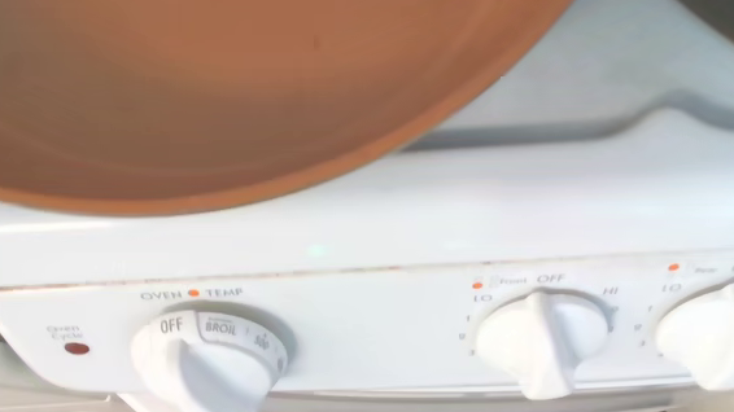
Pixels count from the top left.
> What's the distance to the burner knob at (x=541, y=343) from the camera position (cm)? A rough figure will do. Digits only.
28
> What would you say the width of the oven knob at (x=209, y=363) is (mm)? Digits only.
55
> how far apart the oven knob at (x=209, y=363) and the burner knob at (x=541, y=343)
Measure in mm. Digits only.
123
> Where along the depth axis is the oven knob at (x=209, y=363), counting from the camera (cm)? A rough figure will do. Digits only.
29
